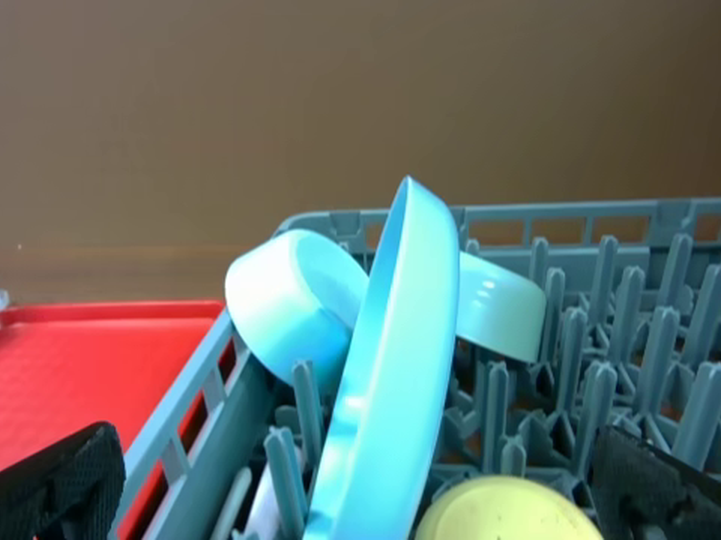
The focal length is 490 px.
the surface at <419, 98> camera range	54.5cm
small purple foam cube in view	No
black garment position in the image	Not in frame
